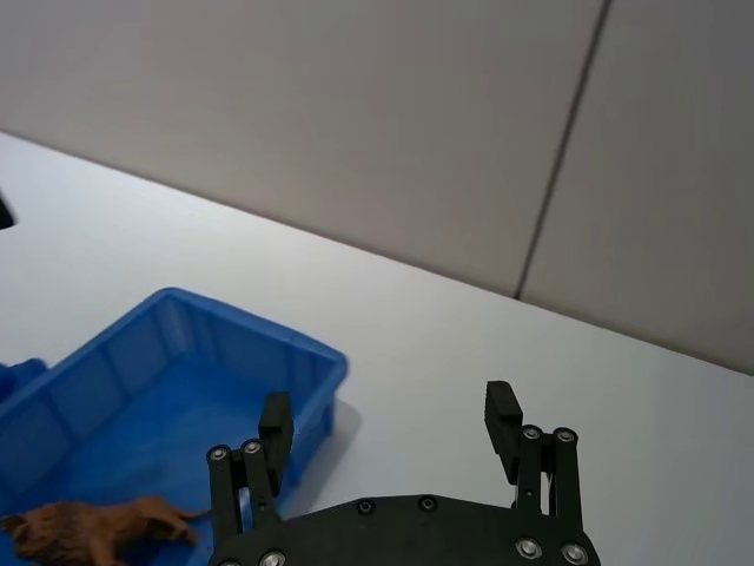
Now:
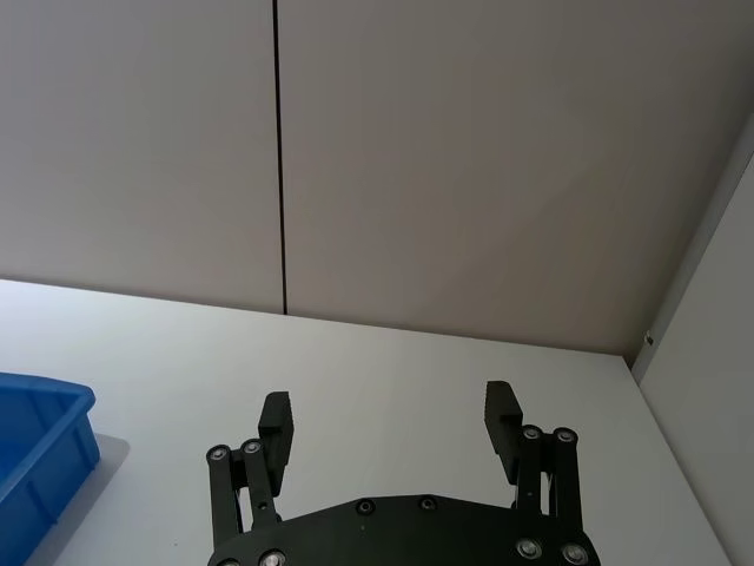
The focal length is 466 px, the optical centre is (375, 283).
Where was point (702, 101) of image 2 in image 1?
out of view
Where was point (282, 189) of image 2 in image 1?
[561, 158]
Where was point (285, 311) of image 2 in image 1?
[518, 296]
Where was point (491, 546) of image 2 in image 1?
on the gripper
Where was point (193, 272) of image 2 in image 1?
[426, 236]
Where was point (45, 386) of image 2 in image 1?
[303, 343]
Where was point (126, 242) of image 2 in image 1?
[364, 193]
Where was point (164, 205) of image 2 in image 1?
[415, 160]
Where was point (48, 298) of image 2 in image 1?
[283, 239]
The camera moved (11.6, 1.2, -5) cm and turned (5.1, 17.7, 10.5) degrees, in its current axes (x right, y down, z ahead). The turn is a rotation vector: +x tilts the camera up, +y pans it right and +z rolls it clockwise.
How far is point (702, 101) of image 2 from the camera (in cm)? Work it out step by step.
Match in image 1: out of view, so can't triangulate
Depth by eye ≈ 41.7 cm
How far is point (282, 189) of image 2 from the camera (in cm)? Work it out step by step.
Match in image 1: (561, 158)
Lens distortion: small
With the camera's turn undone = (561, 158) rotated by (-5.1, -17.7, -10.5) degrees = (387, 191)
Disparity in x = 387 − 282 = 105 px
Pixels from centre = 387 − 375 = 12 px
Depth = (focal length × move right − pixels from centre × move ahead) / disparity = (466 × 11.6 − 12 × (-5)) / 105 = (5405.6 − (-60)) / 105 = 5465.6 / 105 = 52.1 cm
